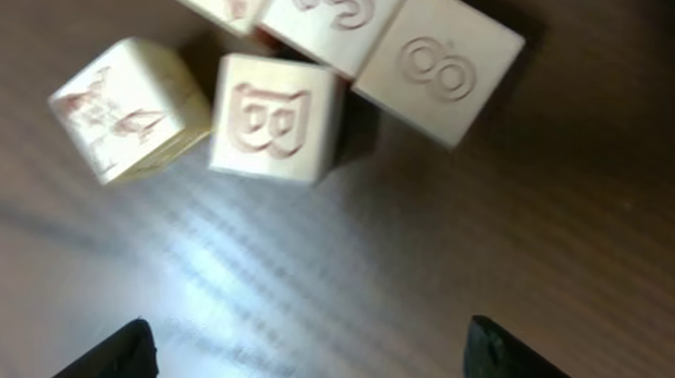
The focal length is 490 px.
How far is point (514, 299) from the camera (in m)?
0.15
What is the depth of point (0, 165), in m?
0.18
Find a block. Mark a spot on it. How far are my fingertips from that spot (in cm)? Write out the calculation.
Where the fingertips would meet: at (300, 361), depth ≈ 9.5 cm
Block: at (446, 51), depth ≈ 11.6 cm
Forward = object depth − fingertip depth = 11.6 − 9.5 = 2.1 cm
Right of the fingertips ≈ 3.5 cm
Down from the fingertips ≈ -6.7 cm
Straight-line distance = √(forward² + right² + down²) = √(2.1² + 3.5² + (-6.7)²) = 7.8 cm
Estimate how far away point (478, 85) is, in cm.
11.6
